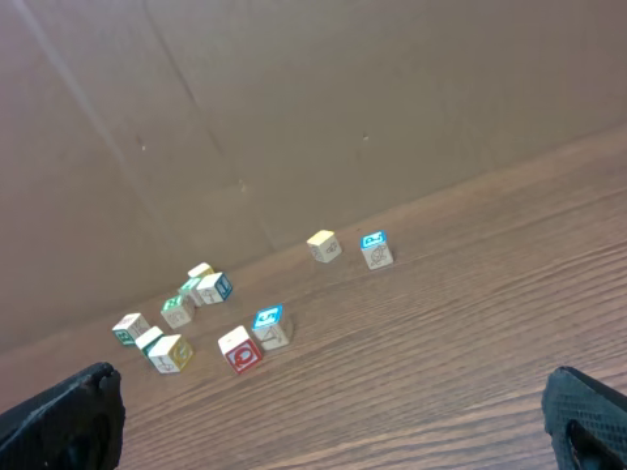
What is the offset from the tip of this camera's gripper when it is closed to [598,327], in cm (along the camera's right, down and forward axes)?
(19.8, 3.2, 19.3)

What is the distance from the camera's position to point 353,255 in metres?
0.542

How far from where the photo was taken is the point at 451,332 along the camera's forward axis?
13.76 inches

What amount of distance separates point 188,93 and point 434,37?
1.059 ft

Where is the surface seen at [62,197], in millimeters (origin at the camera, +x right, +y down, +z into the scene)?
(-373, -56, 655)

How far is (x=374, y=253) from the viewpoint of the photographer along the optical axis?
483 millimetres

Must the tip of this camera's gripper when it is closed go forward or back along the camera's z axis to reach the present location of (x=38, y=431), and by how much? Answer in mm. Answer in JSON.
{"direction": "back", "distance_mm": 22}

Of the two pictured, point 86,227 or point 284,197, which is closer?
point 284,197

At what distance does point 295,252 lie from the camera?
625 mm

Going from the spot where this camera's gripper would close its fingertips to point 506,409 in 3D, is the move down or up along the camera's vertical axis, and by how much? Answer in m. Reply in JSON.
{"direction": "down", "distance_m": 0.080}

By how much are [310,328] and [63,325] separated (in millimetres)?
548

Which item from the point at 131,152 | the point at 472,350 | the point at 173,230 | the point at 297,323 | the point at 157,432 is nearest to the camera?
the point at 472,350

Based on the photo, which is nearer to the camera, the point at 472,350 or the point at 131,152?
the point at 472,350

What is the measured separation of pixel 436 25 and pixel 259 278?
401mm

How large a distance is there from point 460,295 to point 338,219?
0.912 ft

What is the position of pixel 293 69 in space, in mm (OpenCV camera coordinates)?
(-25, -211, 542)

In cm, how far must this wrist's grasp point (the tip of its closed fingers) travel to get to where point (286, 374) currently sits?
32.0

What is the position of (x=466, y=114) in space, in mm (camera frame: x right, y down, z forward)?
(205, -161, 549)

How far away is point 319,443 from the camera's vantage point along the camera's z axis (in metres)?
0.314

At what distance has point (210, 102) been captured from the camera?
570mm

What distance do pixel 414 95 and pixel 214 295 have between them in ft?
1.233

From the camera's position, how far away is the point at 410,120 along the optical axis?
1.831ft

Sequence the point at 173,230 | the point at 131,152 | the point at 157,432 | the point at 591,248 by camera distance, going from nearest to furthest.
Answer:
the point at 591,248 < the point at 157,432 < the point at 131,152 < the point at 173,230

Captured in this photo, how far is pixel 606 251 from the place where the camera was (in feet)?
1.137

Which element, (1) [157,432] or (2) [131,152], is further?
(2) [131,152]

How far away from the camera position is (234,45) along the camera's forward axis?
1.754 feet

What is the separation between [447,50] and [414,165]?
0.152 m
